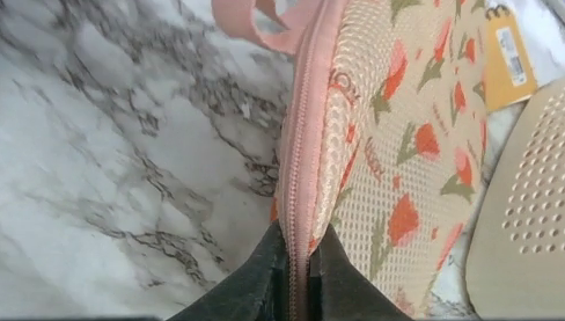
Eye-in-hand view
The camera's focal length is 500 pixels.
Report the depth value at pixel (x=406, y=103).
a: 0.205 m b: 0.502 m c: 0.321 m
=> a
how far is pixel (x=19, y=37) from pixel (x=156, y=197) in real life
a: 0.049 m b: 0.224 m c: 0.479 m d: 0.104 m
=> d
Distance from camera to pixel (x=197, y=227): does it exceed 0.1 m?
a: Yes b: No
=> a
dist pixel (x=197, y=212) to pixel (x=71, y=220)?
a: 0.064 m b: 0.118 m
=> a
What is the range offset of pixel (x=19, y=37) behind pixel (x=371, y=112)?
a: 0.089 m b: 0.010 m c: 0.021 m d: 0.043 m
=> a
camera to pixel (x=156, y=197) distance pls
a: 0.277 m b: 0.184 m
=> a
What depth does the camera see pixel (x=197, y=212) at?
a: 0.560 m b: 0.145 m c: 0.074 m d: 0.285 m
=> d
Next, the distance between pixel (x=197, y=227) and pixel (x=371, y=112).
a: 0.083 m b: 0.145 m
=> b
